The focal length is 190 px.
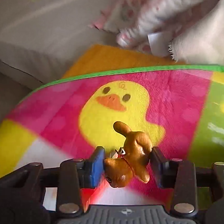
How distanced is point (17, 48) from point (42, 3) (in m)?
0.317

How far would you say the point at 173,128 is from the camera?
0.244 metres

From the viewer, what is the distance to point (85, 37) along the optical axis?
1.806 ft

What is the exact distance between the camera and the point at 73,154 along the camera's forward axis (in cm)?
24.3

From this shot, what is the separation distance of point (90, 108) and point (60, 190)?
0.217 meters

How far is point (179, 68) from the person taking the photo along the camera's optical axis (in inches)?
11.91

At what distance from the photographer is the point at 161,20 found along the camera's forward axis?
33.8 cm

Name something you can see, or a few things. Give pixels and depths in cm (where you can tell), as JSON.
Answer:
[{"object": "brown toy dog", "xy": [130, 155]}, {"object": "blanket", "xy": [176, 95], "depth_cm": 27.4}]

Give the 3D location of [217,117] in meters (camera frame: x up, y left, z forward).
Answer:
(-0.008, -0.144, 0.240)

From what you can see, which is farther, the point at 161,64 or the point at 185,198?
the point at 161,64

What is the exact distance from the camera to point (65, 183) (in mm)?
73

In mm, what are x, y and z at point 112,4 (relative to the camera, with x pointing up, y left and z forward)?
(394, 3, 637)

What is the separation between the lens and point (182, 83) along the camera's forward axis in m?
0.284

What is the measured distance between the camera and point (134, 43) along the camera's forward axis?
15.90 inches

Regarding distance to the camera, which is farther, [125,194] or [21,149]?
[21,149]

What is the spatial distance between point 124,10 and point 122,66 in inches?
12.02

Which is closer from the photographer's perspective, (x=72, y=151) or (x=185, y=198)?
(x=185, y=198)

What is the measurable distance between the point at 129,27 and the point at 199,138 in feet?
0.937
